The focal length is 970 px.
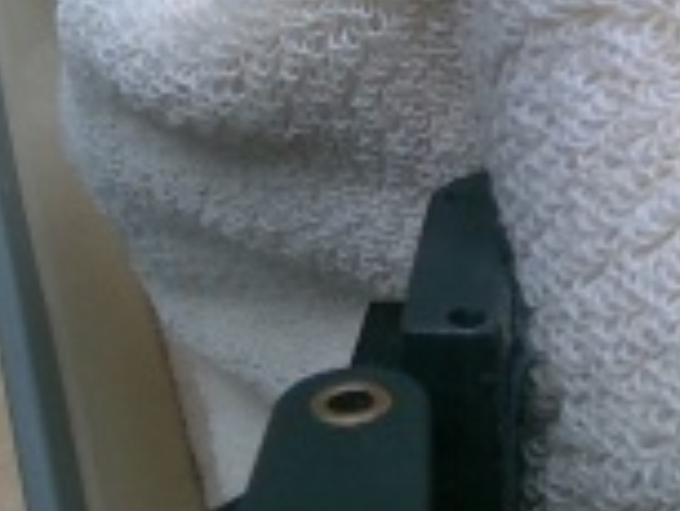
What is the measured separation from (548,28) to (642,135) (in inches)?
0.52

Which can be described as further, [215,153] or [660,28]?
[215,153]

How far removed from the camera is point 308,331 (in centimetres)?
15.3

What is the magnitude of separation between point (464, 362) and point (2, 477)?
0.200 meters

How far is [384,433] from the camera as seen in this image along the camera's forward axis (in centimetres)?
7.0

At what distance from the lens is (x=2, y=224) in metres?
0.168

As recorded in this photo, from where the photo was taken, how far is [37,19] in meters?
0.242

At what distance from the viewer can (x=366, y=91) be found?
0.105 metres

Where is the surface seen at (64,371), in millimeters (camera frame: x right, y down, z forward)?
(-43, 18, 168)

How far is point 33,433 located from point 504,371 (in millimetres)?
96

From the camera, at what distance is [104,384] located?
180mm

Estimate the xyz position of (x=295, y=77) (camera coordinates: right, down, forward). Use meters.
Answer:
(-0.004, -0.020, 0.107)

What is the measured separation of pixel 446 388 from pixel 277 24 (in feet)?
0.154

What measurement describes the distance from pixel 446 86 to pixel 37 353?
0.090 m

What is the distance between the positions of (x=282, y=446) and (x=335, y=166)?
0.055 metres

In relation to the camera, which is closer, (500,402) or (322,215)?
(500,402)

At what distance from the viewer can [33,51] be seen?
229mm

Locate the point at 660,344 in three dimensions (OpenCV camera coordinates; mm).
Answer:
(26, 7, 77)

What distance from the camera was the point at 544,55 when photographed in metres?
0.084

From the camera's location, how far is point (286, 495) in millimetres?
65

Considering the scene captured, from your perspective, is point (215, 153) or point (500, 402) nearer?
point (500, 402)
